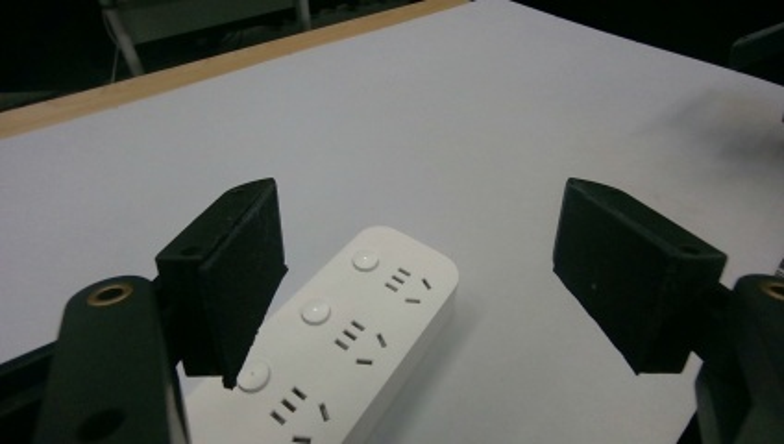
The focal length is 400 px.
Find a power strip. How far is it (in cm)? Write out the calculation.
Location: (355, 341)
Opposite edges: (282, 309), (381, 413)
Size in pixels = √((381 - 282)² + (413 - 309)²) = 144 px
Actual size ≈ 7.0 cm
Depth = focal length · actual size / size in pixels = 400 · 7.0 / 144 = 19.4 cm
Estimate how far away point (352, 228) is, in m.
0.288
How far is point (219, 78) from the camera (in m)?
0.456
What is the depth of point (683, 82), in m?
0.475
